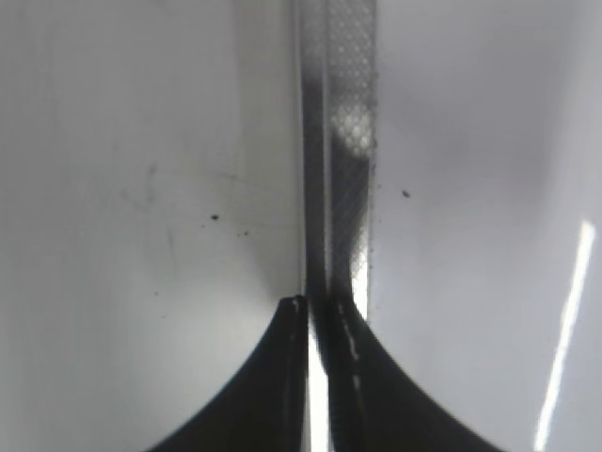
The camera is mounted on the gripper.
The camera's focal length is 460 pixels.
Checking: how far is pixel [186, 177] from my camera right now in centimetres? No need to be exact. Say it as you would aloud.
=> Eleven centimetres.
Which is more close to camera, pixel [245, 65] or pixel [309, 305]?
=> Pixel [245, 65].
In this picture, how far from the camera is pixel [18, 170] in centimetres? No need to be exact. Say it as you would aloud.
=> Eleven centimetres.
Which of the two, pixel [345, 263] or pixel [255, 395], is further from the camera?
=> Pixel [345, 263].
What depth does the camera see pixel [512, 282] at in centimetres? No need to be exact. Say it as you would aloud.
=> Thirteen centimetres.
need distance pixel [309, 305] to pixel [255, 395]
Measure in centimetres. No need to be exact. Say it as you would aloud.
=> Five centimetres.
